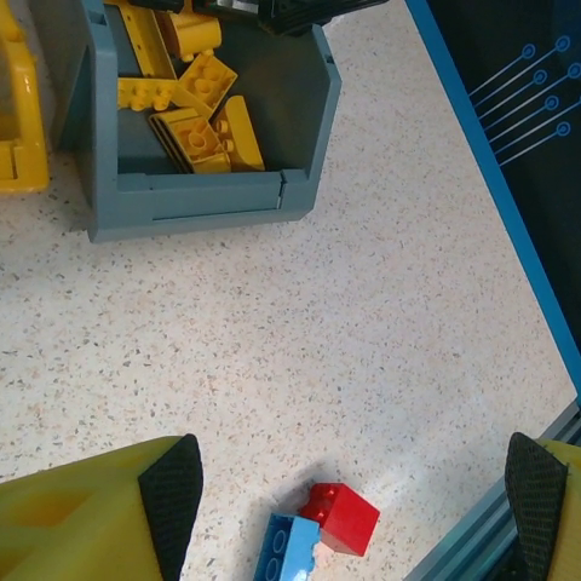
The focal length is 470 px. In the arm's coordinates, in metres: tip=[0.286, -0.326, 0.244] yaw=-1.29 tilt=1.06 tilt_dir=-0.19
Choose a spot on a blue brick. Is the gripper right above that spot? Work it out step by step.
Blue brick: pixel (280, 551)
Going straight down, the gripper lands at: (99, 481)
Error right in the image ≈ 0.107 m
Error up in the image ≈ -0.037 m
Image right, in the arm's axes = (cos(yaw), sin(yaw)) = (cos(-1.29), sin(-1.29)) = (0.277, -0.961)
Image up, in the arm's axes = (-sin(yaw), cos(yaw)) = (0.961, 0.277)
Move = error right * image right + error up * image up = 0.107 * (0.277, -0.961) + (-0.037) * (0.961, 0.277) = (-0.006, -0.113) m
New position = tip + move = (0.286, -0.326) + (-0.006, -0.113) = (0.280, -0.439) m
Distance to move = sqrt((-0.006)^2 + (-0.113)^2) = 0.113 m
Lined up (within 0.02 m)? 0.113 >= 0.02, so no
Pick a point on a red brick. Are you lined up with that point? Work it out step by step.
Red brick: pixel (346, 518)
Going straight down, the gripper lands at: (99, 481)
Error right in the image ≈ 0.149 m
Error up in the image ≈ -0.018 m
Image right, in the arm's axes = (cos(yaw), sin(yaw)) = (cos(-1.29), sin(-1.29)) = (0.277, -0.961)
Image up, in the arm's axes = (-sin(yaw), cos(yaw)) = (0.961, 0.277)
Move = error right * image right + error up * image up = 0.149 * (0.277, -0.961) + (-0.018) * (0.961, 0.277) = (0.024, -0.148) m
New position = tip + move = (0.286, -0.326) + (0.024, -0.148) = (0.310, -0.474) m
Distance to move = sqrt(0.024^2 + (-0.148)^2) = 0.150 m
Lined up (within 0.02 m)? 0.150 >= 0.02, so no
